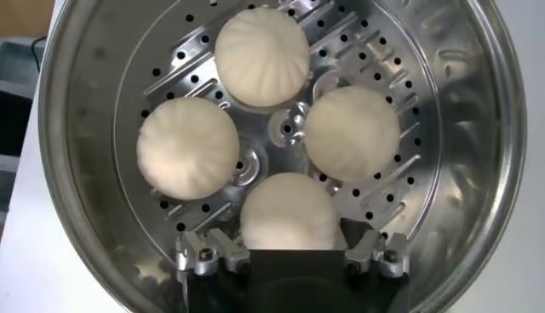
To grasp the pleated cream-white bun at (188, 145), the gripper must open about 3 inches.
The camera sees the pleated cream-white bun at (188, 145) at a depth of 8 inches.
